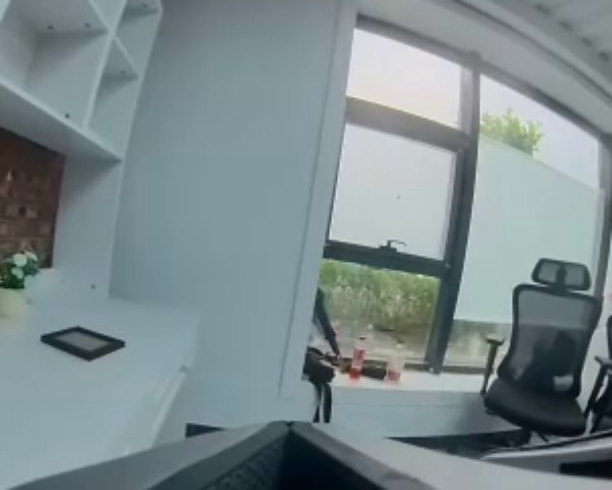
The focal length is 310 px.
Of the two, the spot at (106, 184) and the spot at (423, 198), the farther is the spot at (423, 198).
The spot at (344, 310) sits 1.75 m from the camera.
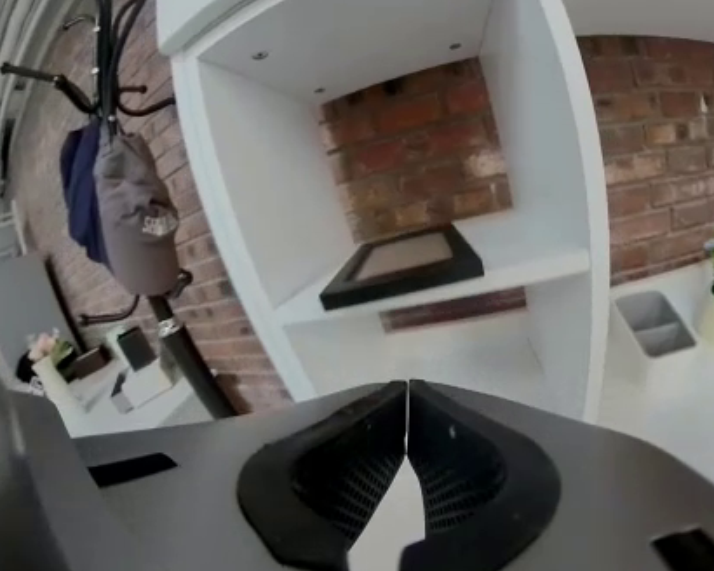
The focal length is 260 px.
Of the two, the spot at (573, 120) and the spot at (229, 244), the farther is the spot at (229, 244).
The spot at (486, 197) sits 0.40 m from the camera.
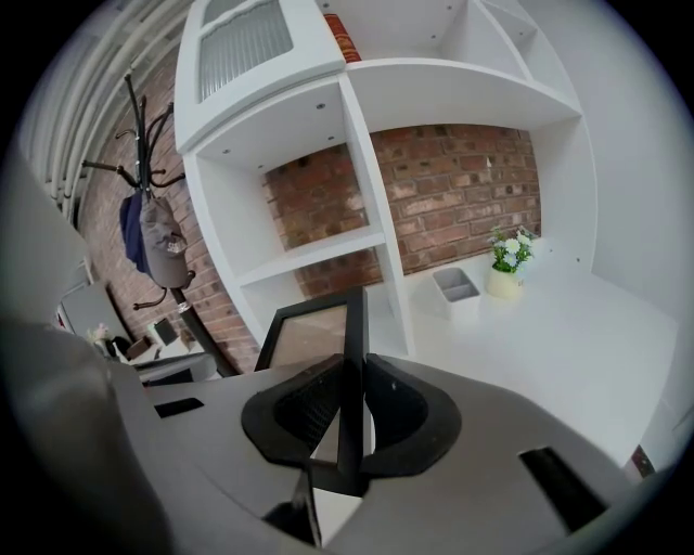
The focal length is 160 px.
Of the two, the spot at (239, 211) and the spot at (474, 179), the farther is the spot at (474, 179).
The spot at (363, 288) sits 0.14 m from the camera.
